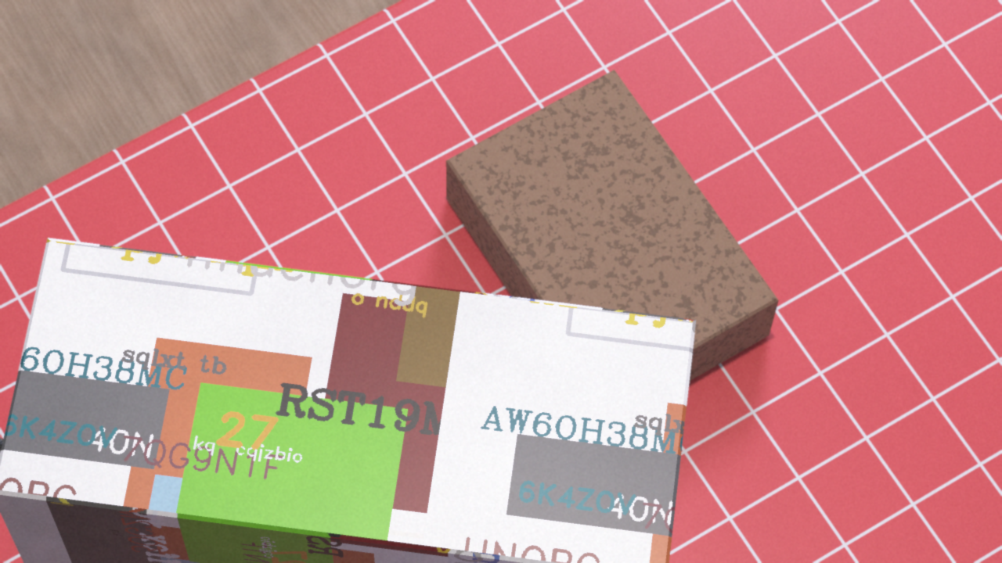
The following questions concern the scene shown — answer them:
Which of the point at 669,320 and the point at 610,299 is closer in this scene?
the point at 669,320

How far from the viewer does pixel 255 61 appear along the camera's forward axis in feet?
6.107

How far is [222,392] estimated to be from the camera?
592mm

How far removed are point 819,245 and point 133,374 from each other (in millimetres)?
320

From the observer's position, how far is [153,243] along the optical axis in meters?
0.852

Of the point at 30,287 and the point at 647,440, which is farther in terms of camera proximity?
the point at 30,287

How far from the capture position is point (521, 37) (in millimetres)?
884

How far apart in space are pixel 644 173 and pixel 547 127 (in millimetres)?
33

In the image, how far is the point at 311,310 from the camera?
0.600m

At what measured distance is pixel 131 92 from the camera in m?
1.850

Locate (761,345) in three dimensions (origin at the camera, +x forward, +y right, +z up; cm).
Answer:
(84.1, 8.1, -2.0)

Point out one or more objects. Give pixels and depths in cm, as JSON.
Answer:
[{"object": "box", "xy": [608, 221], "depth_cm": 82.5}]

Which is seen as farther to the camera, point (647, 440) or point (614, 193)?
point (614, 193)

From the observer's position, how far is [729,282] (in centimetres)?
81.8

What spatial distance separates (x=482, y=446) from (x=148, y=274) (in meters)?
0.085

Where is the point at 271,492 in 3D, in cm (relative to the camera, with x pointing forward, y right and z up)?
(58.2, -4.9, -4.5)

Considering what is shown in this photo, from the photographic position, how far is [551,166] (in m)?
0.833

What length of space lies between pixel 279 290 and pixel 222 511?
53 mm
